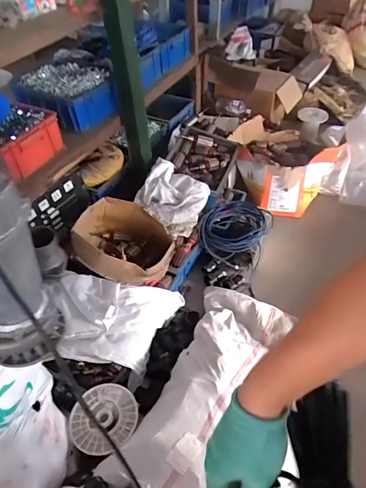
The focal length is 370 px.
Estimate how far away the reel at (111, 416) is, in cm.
110.6
